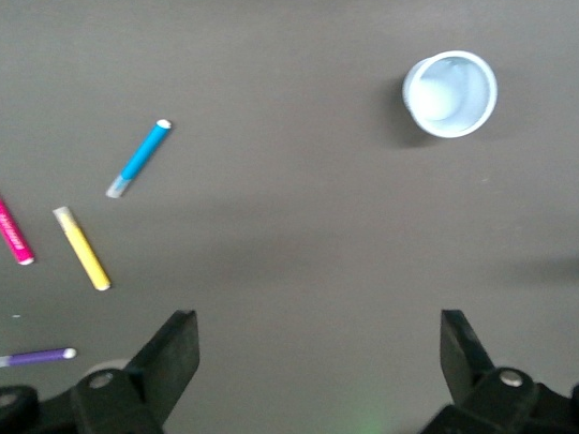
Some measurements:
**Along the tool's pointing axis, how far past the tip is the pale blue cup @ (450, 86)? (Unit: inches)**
15.0 inches.

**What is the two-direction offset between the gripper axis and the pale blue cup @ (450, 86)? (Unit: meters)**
You'd move 0.157 meters right and 0.134 meters up.

